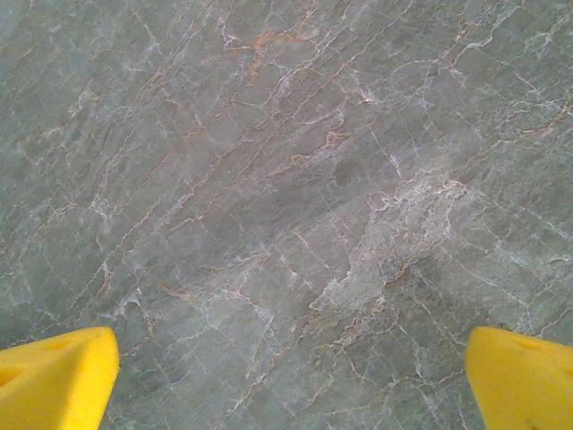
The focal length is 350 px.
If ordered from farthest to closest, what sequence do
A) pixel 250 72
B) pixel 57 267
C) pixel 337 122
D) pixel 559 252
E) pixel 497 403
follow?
pixel 57 267 → pixel 250 72 → pixel 337 122 → pixel 559 252 → pixel 497 403

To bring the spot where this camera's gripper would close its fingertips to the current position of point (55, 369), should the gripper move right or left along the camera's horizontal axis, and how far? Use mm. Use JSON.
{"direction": "left", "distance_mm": 48}

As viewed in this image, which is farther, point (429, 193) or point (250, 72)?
point (250, 72)

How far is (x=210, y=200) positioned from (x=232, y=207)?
15 millimetres

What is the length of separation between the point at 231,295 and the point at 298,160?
0.277 feet

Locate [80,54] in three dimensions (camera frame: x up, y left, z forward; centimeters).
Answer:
(12.3, 16.4, 27.0)

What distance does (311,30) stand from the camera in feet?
0.69

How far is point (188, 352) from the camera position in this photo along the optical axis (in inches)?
7.80

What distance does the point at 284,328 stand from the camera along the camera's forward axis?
0.18 meters

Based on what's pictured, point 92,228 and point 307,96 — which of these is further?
point 92,228

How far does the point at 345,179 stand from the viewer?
18.7cm

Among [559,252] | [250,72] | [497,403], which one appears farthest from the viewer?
[250,72]

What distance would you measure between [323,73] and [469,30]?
0.257ft

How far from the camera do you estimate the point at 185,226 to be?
0.699 ft

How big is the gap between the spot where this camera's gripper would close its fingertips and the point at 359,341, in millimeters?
89

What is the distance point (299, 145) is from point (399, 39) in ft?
0.26

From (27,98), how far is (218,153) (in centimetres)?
19.0

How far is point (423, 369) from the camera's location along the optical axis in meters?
0.16

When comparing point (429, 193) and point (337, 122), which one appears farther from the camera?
point (337, 122)

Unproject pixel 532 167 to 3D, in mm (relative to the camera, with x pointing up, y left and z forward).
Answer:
(21, -112, 161)

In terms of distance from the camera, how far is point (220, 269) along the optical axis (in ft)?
0.66

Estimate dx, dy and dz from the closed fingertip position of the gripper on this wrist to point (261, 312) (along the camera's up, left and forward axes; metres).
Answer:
(-0.019, 0.016, 0.096)

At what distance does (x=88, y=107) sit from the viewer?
0.842 ft

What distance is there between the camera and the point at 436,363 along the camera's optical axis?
0.16 m

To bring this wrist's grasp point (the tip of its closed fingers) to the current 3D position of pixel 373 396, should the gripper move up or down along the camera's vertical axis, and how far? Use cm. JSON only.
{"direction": "down", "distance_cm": 5.2}

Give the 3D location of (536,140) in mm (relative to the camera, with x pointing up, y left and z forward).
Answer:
(34, -115, 162)

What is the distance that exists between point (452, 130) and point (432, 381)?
120mm
